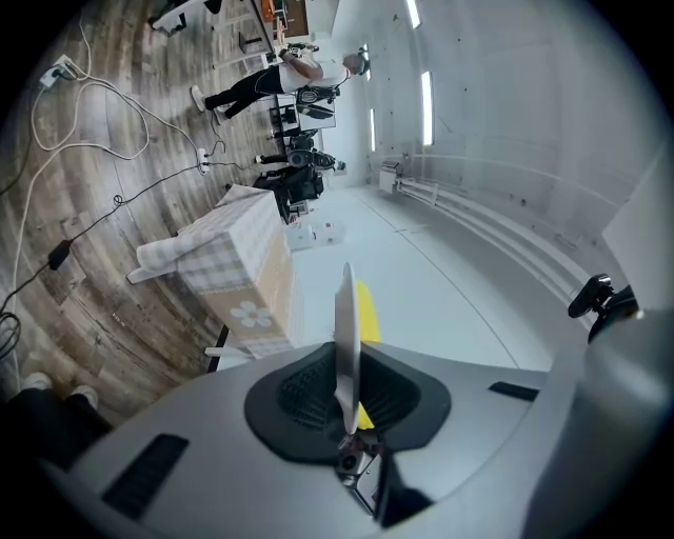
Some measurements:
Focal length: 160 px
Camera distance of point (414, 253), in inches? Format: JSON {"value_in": 70.8}
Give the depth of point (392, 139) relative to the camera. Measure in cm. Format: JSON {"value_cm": 365.1}
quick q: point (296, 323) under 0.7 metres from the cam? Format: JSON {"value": false}
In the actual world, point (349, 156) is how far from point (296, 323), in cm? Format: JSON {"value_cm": 538.7}
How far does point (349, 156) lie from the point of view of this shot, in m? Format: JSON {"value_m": 4.641}
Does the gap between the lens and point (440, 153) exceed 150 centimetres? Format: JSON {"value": true}
